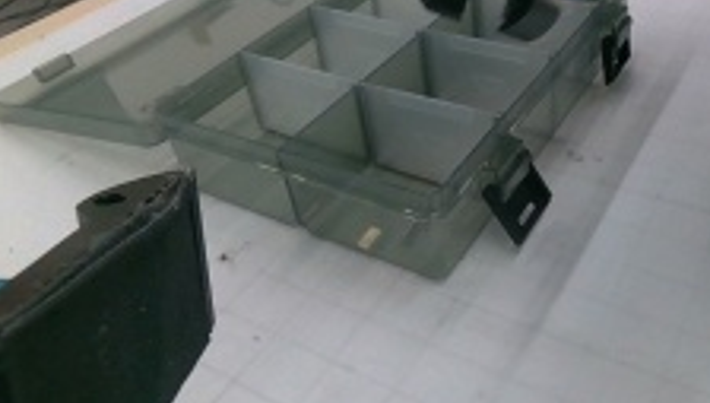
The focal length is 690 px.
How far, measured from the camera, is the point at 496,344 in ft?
0.713

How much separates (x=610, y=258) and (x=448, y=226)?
6.1cm

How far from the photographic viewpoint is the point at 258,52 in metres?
0.312

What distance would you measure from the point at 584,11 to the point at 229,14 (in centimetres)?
23.2

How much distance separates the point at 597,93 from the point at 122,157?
0.735ft

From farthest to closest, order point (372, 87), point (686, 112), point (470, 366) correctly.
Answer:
point (686, 112), point (372, 87), point (470, 366)

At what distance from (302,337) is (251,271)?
3.9cm

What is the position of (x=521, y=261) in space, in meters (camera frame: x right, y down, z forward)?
(0.060, 0.022, 0.242)

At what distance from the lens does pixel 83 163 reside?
13.22 inches

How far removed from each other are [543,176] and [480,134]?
46 mm

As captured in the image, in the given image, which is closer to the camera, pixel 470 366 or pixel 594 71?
pixel 470 366

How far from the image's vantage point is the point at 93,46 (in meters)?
0.423

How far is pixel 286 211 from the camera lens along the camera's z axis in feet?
0.894

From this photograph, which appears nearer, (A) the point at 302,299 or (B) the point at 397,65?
(A) the point at 302,299

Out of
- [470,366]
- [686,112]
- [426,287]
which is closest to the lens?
[470,366]

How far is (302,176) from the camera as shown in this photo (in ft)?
0.796

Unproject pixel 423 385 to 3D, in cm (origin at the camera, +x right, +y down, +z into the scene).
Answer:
(2.1, 5.6, 21.1)

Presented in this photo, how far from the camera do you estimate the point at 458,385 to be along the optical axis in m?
0.209

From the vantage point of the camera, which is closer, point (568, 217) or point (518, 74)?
point (568, 217)

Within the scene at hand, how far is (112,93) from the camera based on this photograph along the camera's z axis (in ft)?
1.251

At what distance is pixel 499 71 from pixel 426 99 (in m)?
0.048

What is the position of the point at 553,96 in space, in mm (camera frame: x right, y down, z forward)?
(83, -44, 277)

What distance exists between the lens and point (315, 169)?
0.239 m
